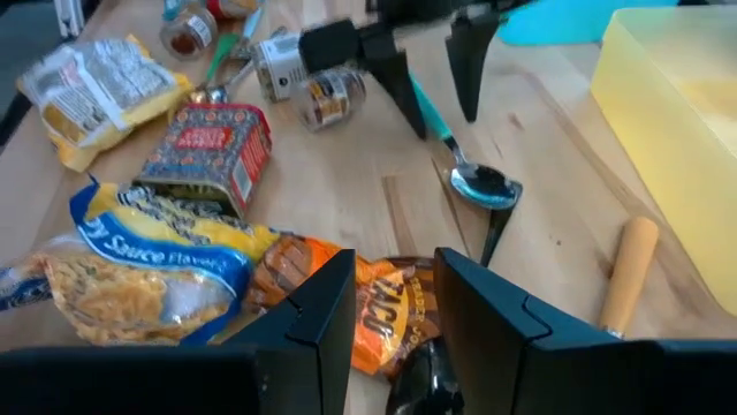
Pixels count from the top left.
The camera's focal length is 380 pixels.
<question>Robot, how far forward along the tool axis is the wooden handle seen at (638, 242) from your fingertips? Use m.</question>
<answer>0.119 meters</answer>
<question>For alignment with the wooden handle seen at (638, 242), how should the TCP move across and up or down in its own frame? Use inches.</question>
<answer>Right: 6.4 inches, then down: 2.0 inches</answer>
